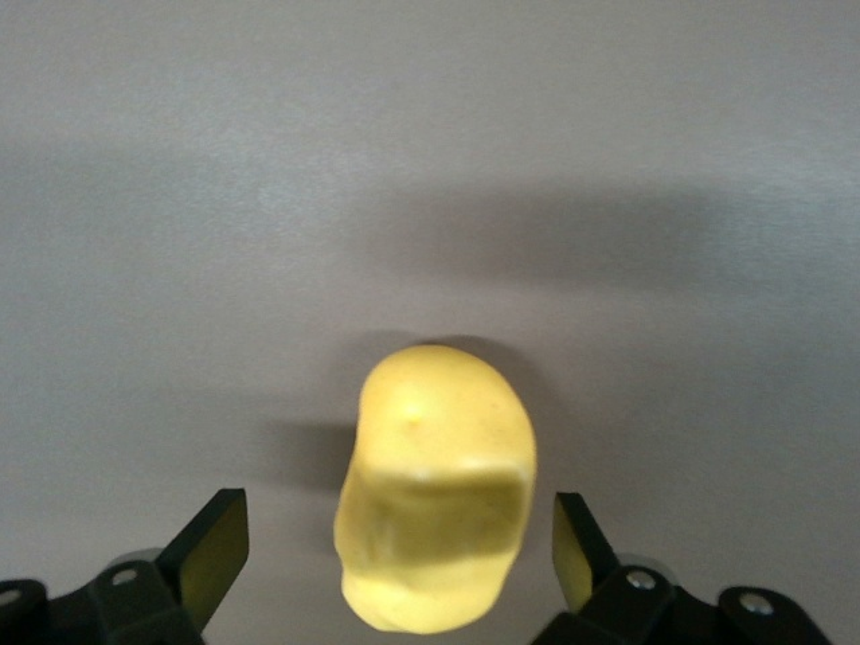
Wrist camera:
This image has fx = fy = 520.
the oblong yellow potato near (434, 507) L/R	right
